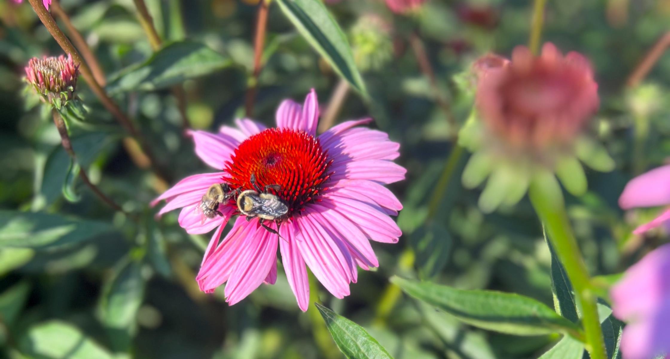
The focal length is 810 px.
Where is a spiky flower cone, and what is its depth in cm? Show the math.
Position in the image: (530, 123)
Endpoints: (490, 211), (569, 52)
Apparent size = √((569 - 490)² + (211 - 52)²) = 178 px
Physical size ≈ 4.6 cm
Depth = focal length · physical size / apparent size = 810 · 4.6 / 178 = 20.9 cm
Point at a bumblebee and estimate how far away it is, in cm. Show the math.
Position in the image: (262, 205)
Endpoints: (242, 191), (283, 219)
Apparent size = √((283 - 242)² + (219 - 191)²) = 50 px
Physical size ≈ 1.8 cm
Depth = focal length · physical size / apparent size = 810 · 1.8 / 50 = 29.2 cm
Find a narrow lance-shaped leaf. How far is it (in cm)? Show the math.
Position in the image: (490, 308)
Endpoints: (391, 280), (579, 331)
Apparent size = √((579 - 391)² + (331 - 280)²) = 195 px
Physical size ≈ 5.5 cm
Depth = focal length · physical size / apparent size = 810 · 5.5 / 195 = 22.8 cm
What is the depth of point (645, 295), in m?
0.20
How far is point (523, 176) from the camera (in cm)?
20.9
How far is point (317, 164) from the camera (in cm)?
30.1
